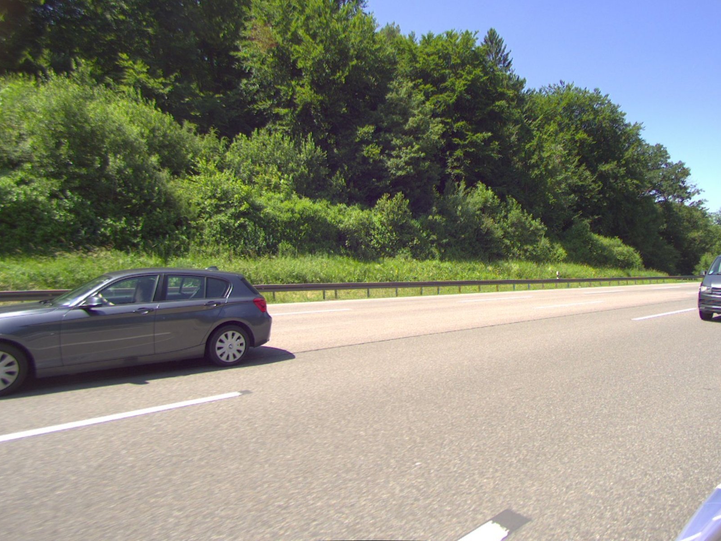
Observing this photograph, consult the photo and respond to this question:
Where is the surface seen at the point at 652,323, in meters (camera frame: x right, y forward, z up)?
(7.65, 11.52, -1.35)

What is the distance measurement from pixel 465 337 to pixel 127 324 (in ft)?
20.6

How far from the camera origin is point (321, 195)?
107ft

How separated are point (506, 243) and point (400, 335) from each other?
110ft

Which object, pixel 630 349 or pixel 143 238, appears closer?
pixel 630 349

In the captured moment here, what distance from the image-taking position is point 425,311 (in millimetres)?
14716

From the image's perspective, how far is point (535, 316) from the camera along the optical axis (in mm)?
13241

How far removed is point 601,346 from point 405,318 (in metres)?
5.54

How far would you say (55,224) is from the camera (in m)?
19.0

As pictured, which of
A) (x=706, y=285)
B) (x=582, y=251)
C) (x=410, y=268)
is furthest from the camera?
(x=582, y=251)

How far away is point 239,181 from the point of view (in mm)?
29833

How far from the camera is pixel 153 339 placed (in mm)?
6059

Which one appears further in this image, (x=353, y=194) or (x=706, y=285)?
(x=353, y=194)

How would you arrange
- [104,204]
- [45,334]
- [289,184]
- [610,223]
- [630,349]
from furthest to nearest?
1. [610,223]
2. [289,184]
3. [104,204]
4. [630,349]
5. [45,334]

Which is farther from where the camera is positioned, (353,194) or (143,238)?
(353,194)

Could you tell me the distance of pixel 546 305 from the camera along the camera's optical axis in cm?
1716

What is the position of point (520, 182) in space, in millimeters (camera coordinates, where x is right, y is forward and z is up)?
(17929, 49561, 9493)

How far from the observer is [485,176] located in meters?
48.3

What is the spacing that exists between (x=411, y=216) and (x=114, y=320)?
3070 centimetres

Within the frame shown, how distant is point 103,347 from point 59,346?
0.47 metres

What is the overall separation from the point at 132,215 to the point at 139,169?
371 centimetres

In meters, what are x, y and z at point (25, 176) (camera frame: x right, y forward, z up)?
(-14.10, 19.18, 3.83)

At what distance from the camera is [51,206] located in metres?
19.1
